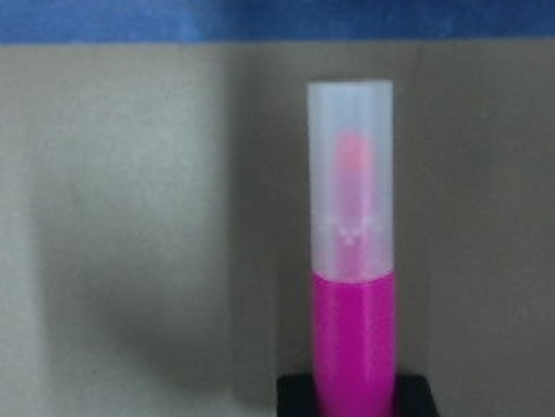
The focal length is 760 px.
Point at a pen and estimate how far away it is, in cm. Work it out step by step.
Location: (348, 112)
Endpoints: (313, 311), (393, 310)
Size in the image = √((393 - 313)² + (311 - 310)²) = 80 px
Actual size ≈ 1.5 cm
Depth = focal length × actual size / size in the image = 760 × 1.5 / 80 = 14.2 cm
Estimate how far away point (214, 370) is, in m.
0.159
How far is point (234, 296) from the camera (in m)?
0.156
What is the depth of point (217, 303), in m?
0.156
